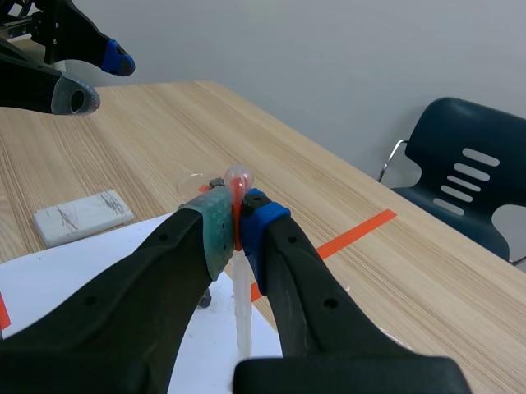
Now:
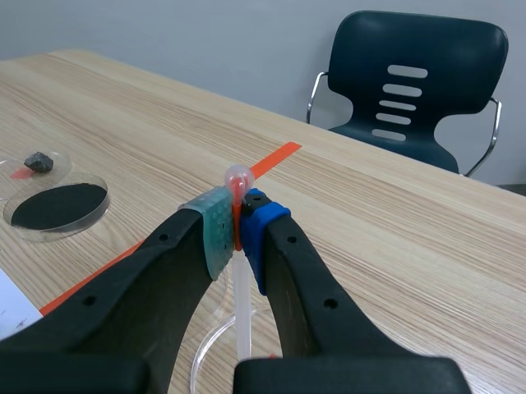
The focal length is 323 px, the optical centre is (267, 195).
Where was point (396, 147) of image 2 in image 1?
[453, 219]
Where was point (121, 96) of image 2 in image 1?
[257, 137]
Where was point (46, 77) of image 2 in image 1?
[198, 106]
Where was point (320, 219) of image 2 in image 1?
[412, 276]
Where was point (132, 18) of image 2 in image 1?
[255, 61]
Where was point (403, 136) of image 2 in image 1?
[462, 211]
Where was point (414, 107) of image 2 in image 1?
[479, 189]
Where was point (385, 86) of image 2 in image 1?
[456, 164]
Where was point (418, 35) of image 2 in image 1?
[498, 130]
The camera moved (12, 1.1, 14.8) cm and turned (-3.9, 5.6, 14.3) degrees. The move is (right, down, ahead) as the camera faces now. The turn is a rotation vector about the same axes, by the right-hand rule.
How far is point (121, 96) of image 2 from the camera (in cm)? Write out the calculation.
Match in image 1: (257, 137)
Lens distortion: small
With the camera's turn undone = (257, 137) rotated by (3.9, -5.6, -14.3) degrees = (208, 122)
Parallax in x = 208 − 121 = 87 px
Pixels from centre = 208 − 267 = -59 px
Depth = (focal length × move right − pixels from centre × move ahead) / parallax = (323 × 12 − (-59) × 14.8) / 87 = (3876 − (-873.2)) / 87 = 4749.2 / 87 = 54.6 cm
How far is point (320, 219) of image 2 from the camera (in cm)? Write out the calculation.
Match in image 1: (412, 276)
Lens distortion: small
With the camera's turn undone = (412, 276) rotated by (3.9, -5.6, -14.3) degrees = (386, 218)
Parallax in x = 386 − 320 = 66 px
Pixels from centre = 386 − 267 = 119 px
Depth = (focal length × move right − pixels from centre × move ahead) / parallax = (323 × 12 − 119 × 14.8) / 66 = (3876 − 1761.2) / 66 = 2114.8 / 66 = 32.0 cm
